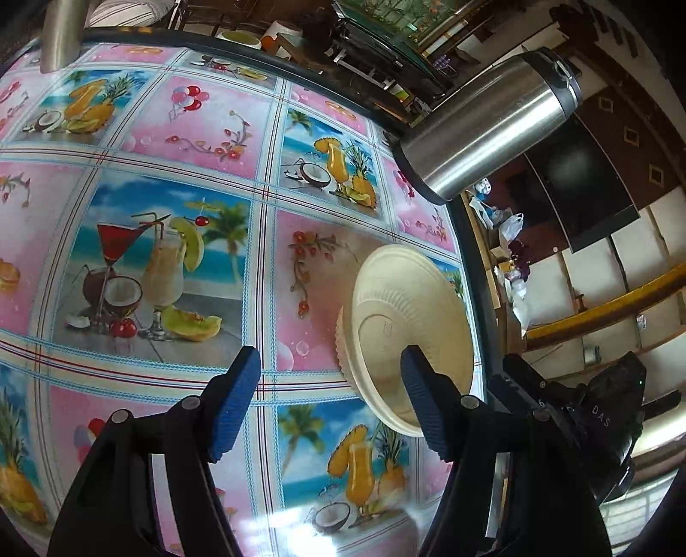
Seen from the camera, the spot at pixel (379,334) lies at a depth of 8 inches.
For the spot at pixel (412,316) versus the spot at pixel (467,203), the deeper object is the spot at pixel (467,203).
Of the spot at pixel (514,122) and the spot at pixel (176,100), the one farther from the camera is the spot at pixel (514,122).
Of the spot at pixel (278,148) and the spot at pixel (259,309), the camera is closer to the spot at pixel (259,309).
